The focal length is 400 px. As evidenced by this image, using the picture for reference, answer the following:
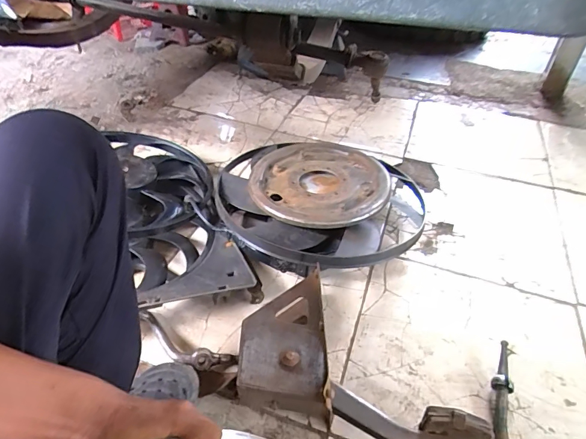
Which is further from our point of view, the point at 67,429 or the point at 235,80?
the point at 235,80

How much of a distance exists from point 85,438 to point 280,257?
17.70 inches

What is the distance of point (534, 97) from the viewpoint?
1.207 m

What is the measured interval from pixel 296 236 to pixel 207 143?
20.84 inches

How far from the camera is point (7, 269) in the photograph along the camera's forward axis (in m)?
0.332

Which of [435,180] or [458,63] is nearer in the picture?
[435,180]

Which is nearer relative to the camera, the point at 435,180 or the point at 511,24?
the point at 511,24

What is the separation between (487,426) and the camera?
0.498 meters

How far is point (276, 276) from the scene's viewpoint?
2.618 feet

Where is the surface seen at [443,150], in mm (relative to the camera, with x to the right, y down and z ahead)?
(415, -191, 1088)

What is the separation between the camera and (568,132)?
110.5 cm

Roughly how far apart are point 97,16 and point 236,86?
46.6cm

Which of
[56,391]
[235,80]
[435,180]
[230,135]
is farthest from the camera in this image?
[235,80]

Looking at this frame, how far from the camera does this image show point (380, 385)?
641 millimetres

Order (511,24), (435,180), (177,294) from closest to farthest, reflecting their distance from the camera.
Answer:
1. (511,24)
2. (177,294)
3. (435,180)

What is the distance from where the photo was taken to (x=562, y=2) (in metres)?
0.393

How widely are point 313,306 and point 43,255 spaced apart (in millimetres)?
418

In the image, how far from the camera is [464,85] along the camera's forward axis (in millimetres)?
1326

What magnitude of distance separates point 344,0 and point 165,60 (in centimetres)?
121.1

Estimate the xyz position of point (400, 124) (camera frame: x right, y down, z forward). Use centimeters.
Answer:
(32.4, -28.8, 119.3)

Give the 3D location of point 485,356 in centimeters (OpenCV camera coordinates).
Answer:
(32.5, 23.2, 66.7)

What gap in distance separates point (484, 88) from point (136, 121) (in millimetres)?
1120

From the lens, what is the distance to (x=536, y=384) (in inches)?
24.88
